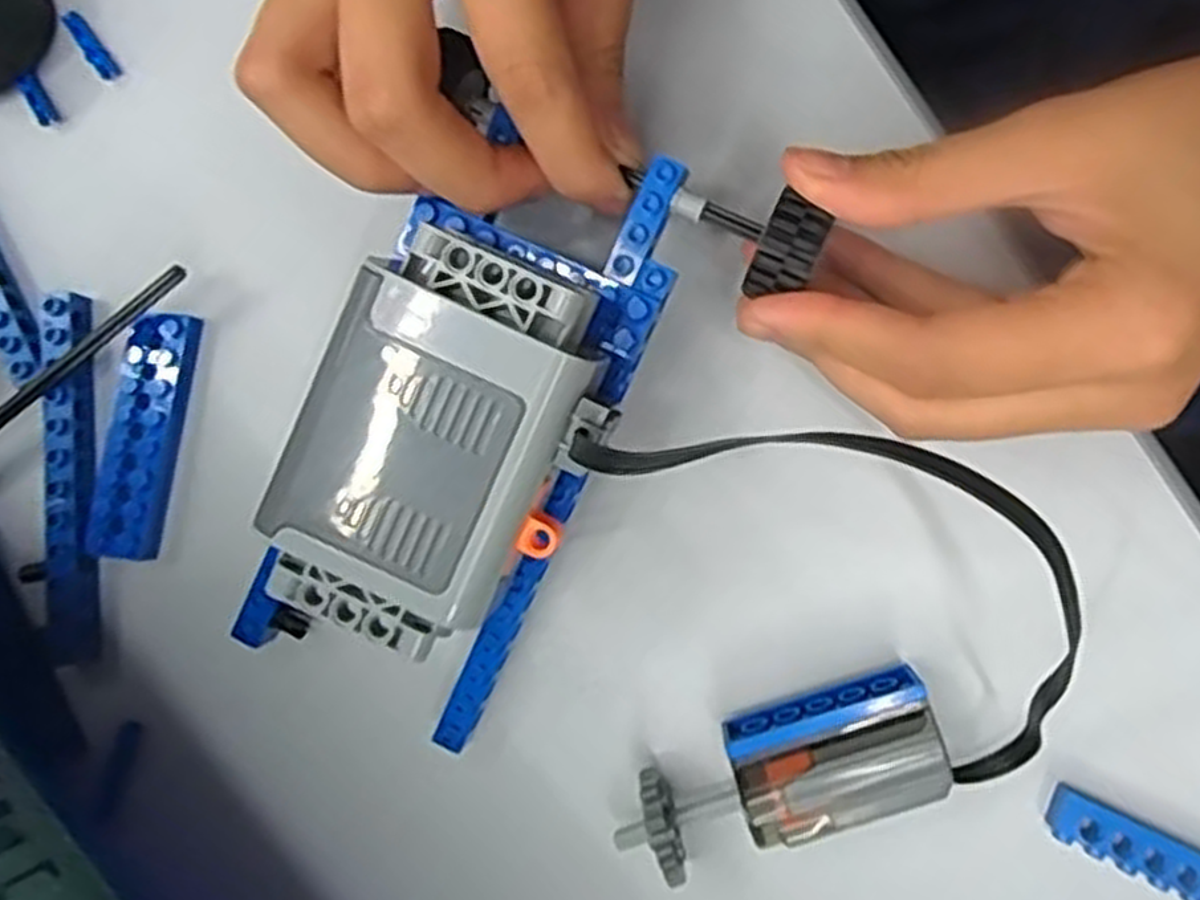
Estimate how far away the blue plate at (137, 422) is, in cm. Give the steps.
Edge pixels: (167, 313), (118, 559)
Actual span: about 6.6 cm
Span in the image = sqrt((167 - 118)^2 + (559 - 313)^2) = 251 px
Focal length: about 990 px
Depth = focal length * actual span / span in the image = 990 * 6.6 / 251 = 26.0 cm
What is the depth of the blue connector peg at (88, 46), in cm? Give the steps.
Edge pixels: (64, 12), (116, 80)
Actual span: about 2.4 cm
Span in the image = sqrt((116 - 64)^2 + (80 - 12)^2) = 86 px
Depth = focal length * actual span / span in the image = 990 * 2.4 / 86 = 27.6 cm
